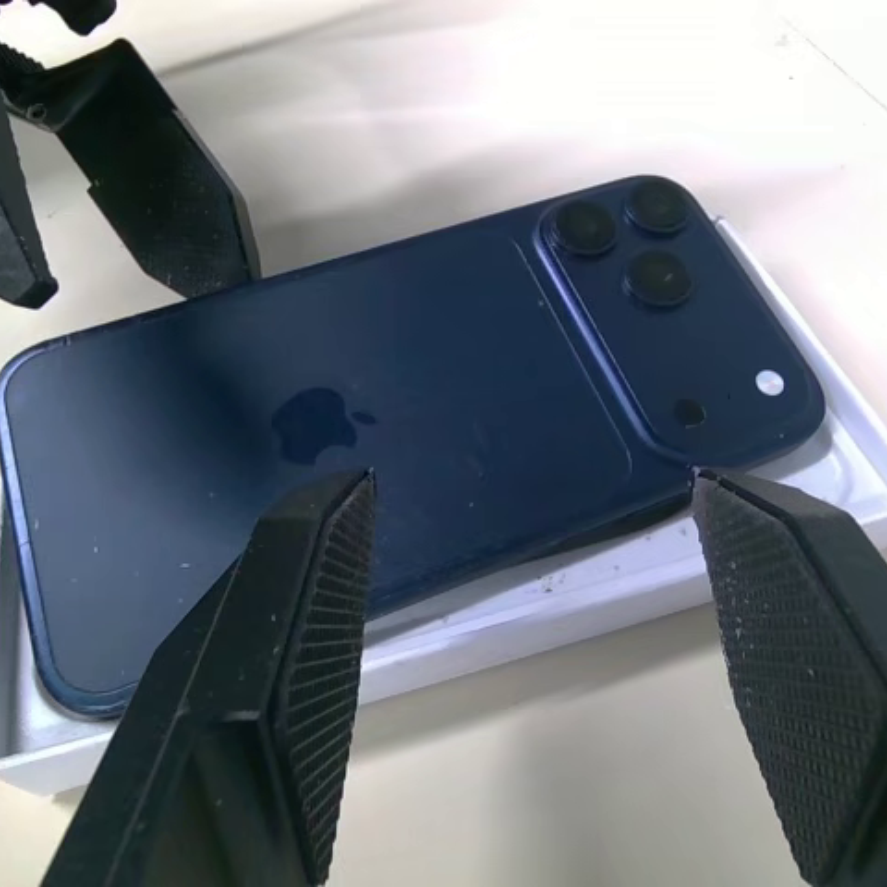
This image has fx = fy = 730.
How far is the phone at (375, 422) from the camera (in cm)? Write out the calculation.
Physical size ≈ 17.1 cm
Edges: (20, 550), (754, 287)
Apparent size = √((754 − 20)² + (550 − 287)²) = 780 px
Distance = focal length × physical size ÷ apparent size = 730 × 17.1 ÷ 780 = 16.0 cm
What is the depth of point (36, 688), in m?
0.140
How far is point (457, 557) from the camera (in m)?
0.135
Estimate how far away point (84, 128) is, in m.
0.158
